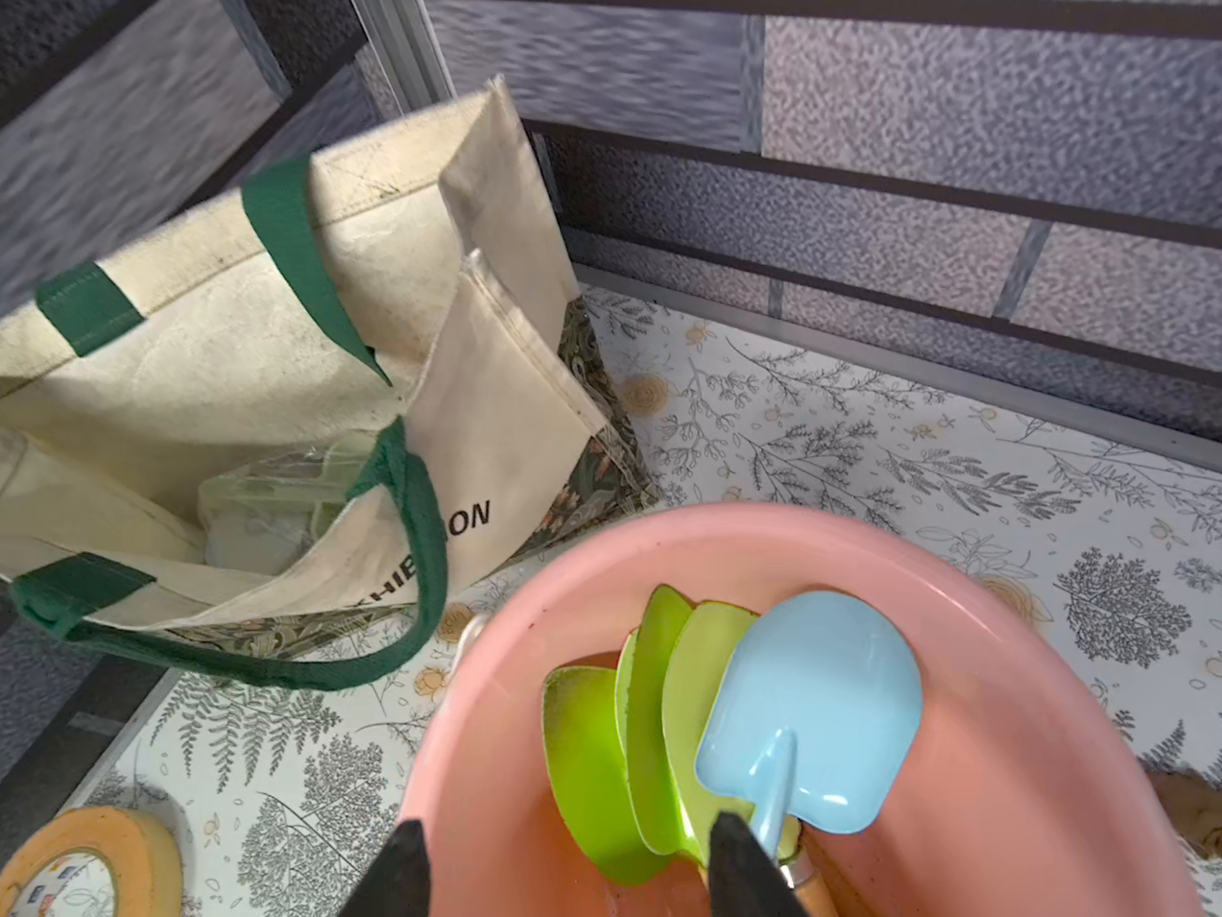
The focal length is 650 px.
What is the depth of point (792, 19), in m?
0.35
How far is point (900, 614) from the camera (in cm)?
21.3
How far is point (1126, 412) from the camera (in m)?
0.42
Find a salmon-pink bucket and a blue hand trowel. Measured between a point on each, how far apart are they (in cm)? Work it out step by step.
Salmon-pink bucket: at (1022, 866), depth: about 20.1 cm
Blue hand trowel: at (817, 710), depth: about 22.7 cm
Offset across the image: about 6.6 cm
Depth offset = 22.7 - 20.1 = 2.6 cm
Distance = sqrt(offset across the image^2 + depth offset^2) = sqrt(6.6^2 + 2.6^2) = 7.1 cm
